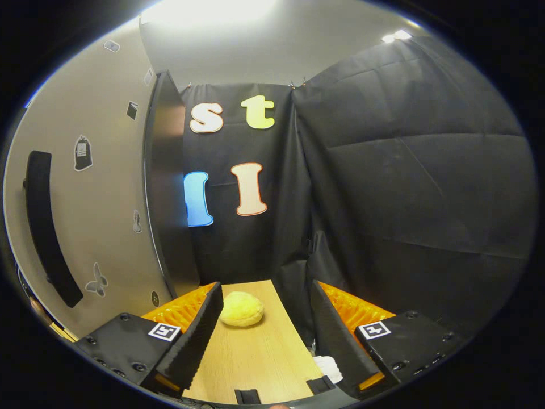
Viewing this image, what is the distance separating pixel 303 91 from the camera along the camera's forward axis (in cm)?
85.8

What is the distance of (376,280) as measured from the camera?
54.4cm

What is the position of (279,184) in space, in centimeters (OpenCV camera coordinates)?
(3.8, -11.7, 95.7)

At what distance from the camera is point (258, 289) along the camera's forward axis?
0.738 meters

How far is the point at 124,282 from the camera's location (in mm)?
206

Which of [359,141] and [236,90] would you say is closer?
[359,141]

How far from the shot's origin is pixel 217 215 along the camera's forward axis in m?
0.871

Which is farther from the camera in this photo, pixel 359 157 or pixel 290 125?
pixel 290 125

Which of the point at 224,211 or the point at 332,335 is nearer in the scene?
the point at 332,335

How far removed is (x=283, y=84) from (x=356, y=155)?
0.810 metres

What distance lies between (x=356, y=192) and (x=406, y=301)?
1.614 ft

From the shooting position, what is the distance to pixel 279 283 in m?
0.943

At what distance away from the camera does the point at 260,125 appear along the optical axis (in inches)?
36.39

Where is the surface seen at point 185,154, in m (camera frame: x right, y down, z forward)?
(-0.439, -0.292, 0.819)

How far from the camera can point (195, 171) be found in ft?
2.731

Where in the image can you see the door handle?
(46, 227)

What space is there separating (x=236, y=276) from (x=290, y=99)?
1224 mm

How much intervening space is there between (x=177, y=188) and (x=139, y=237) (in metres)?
0.277
